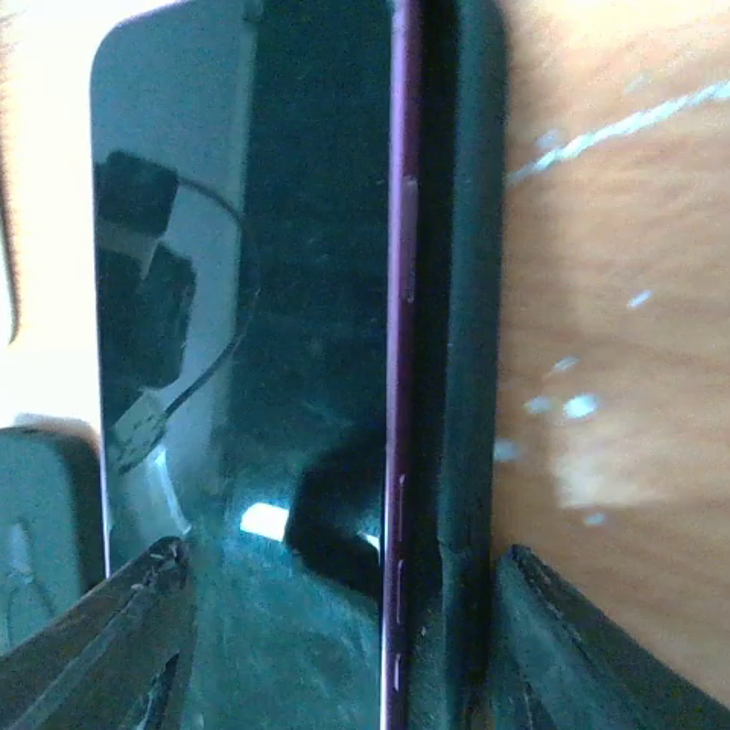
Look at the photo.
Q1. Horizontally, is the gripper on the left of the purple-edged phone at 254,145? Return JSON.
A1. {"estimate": false}

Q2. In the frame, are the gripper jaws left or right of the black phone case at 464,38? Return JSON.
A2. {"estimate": "left"}

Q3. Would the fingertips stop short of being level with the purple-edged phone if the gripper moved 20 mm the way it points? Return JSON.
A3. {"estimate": true}

